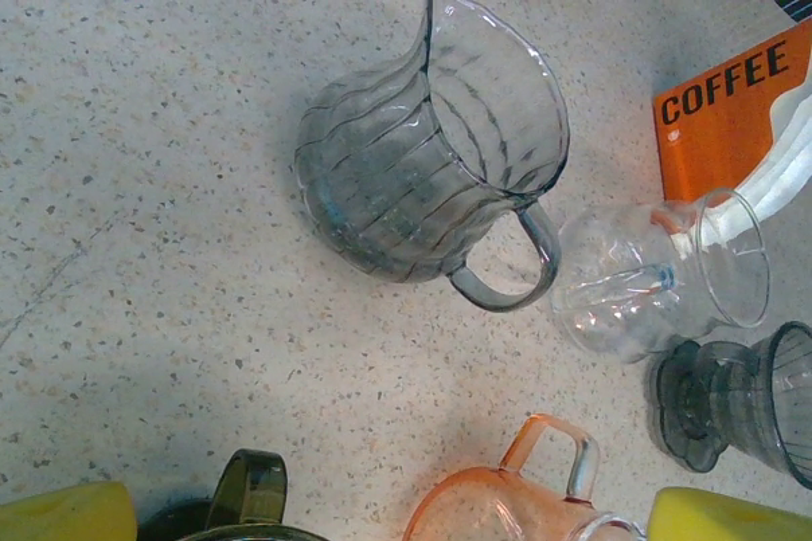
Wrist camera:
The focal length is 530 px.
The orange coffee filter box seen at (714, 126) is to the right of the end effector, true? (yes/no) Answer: Yes.
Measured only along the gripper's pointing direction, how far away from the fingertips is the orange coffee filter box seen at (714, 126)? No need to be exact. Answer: 0.35 meters.
